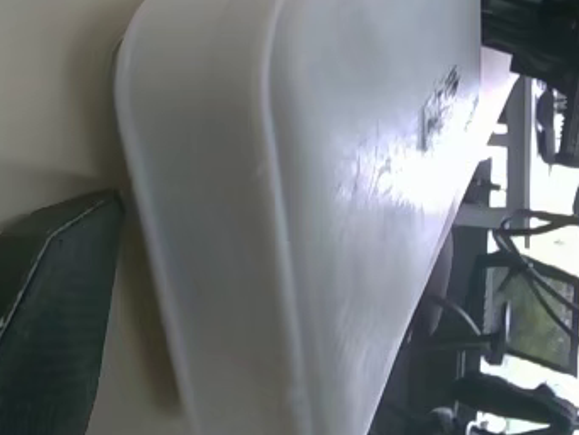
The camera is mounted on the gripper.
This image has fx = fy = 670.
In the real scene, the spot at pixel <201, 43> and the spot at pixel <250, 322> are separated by 0.038 metres, point to point.
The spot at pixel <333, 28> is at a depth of 0.092 metres.
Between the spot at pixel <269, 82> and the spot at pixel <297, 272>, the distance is 0.025 metres.
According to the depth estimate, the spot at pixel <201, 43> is 0.081 metres from the camera.
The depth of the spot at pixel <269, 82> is 0.079 metres.
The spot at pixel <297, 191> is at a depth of 0.084 metres.
